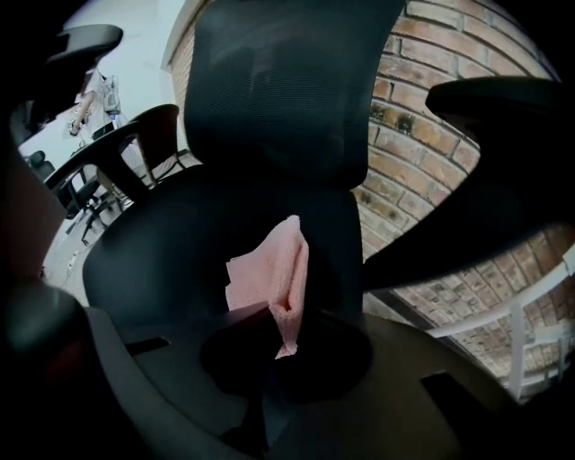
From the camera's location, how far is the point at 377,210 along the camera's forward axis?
359mm

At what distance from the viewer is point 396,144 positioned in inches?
9.12

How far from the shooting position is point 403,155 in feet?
0.771

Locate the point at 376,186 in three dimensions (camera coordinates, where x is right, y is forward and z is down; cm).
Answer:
(23.5, 32.1, -11.2)

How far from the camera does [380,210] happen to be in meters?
0.354

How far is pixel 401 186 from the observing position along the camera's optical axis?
278 millimetres

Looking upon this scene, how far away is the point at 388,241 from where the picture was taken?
397 millimetres

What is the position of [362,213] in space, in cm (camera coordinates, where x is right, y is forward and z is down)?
(22.9, 39.6, -4.6)

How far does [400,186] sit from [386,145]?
0.355ft

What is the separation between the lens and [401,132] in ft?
0.690

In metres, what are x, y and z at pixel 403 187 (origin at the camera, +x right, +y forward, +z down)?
(0.287, 0.274, -0.102)

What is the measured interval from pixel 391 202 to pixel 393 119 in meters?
0.210

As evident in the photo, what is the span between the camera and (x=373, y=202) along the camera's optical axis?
0.354 m

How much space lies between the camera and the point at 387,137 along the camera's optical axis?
0.778 feet
